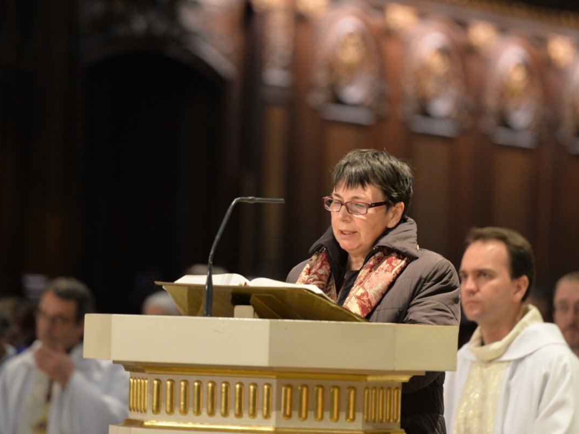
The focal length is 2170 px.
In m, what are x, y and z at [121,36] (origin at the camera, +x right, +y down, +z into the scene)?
(-1.42, -1.53, 18.44)

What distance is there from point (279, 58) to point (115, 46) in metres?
2.39

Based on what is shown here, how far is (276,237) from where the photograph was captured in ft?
66.8

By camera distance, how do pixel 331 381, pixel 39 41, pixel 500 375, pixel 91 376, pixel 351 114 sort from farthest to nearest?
1. pixel 351 114
2. pixel 39 41
3. pixel 91 376
4. pixel 500 375
5. pixel 331 381

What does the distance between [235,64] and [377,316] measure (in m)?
13.9

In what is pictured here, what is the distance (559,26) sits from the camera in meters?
25.3

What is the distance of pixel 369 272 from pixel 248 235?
535 inches

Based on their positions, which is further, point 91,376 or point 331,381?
point 91,376

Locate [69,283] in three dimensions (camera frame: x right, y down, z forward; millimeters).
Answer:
(-1325, 403, 13055)

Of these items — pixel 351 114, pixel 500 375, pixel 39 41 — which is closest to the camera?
pixel 500 375

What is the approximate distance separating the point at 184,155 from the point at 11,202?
2745mm

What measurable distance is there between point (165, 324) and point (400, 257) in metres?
1.54

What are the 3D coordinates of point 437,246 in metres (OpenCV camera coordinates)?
(1.57, 0.31, 23.00)

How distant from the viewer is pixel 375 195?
6152 millimetres

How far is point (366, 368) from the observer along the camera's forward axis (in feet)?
15.7

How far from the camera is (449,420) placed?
30.9ft

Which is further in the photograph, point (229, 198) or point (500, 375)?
point (229, 198)

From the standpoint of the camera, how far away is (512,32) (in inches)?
960

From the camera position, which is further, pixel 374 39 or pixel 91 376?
pixel 374 39

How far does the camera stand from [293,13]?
67.6 ft

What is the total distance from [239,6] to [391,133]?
3034 mm

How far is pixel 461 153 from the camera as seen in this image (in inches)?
920

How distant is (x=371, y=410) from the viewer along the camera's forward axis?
496cm
